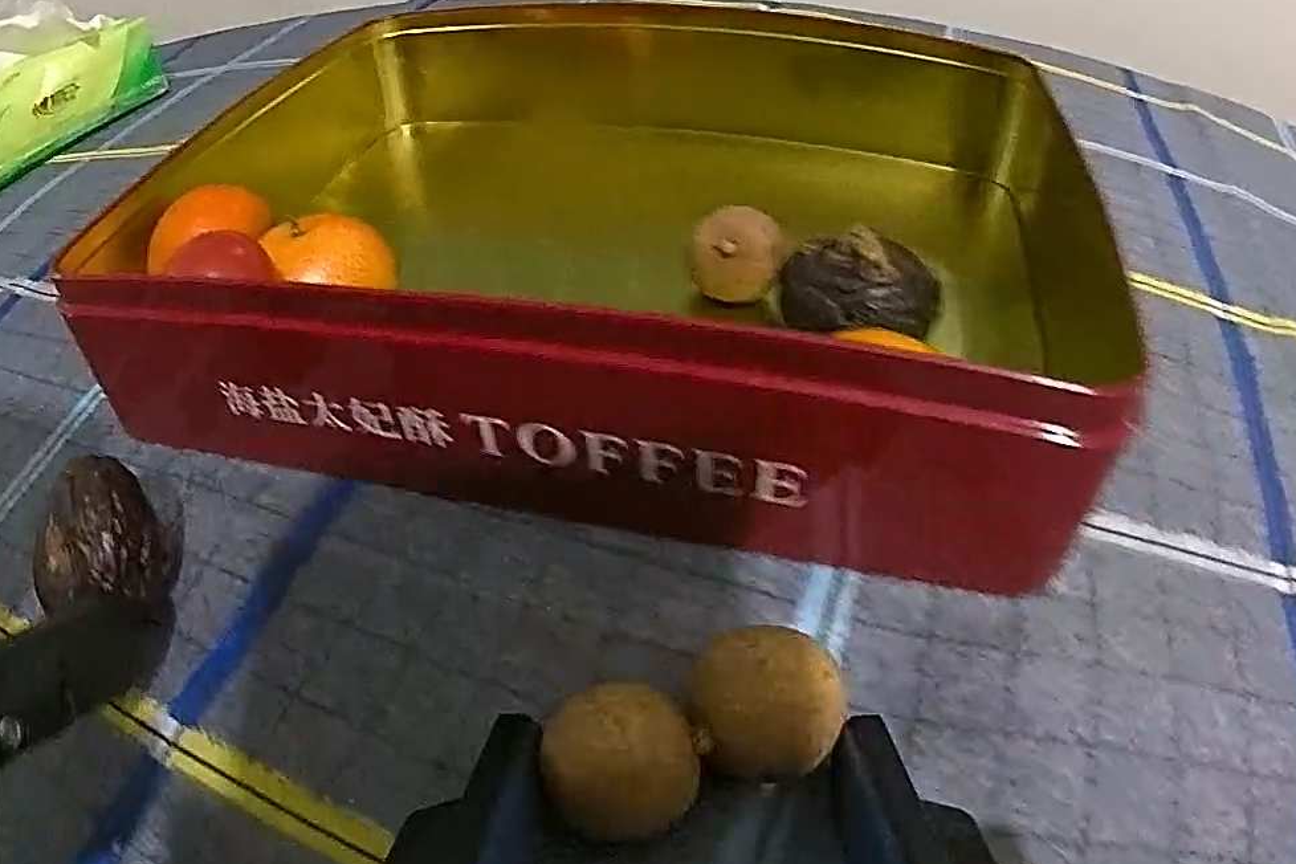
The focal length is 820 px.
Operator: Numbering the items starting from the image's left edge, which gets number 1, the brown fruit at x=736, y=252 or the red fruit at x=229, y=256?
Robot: the red fruit
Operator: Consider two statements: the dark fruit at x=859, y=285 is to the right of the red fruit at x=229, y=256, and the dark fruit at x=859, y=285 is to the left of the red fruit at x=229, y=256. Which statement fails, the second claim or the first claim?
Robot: the second claim
